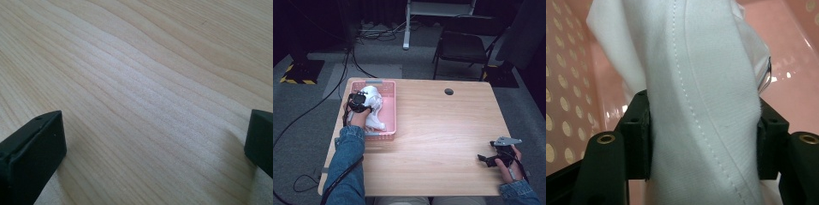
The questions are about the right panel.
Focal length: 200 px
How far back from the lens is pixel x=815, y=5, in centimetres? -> Somewhere near 16.7 cm.
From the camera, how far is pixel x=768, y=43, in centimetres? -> I'd estimate 18.5 cm.
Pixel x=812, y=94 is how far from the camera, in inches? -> Approximately 6.6 in.
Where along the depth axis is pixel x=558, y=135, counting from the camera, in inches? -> The depth is 4.0 in.
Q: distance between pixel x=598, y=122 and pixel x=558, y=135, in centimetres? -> Roughly 5.6 cm in a straight line.
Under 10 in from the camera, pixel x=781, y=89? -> Yes
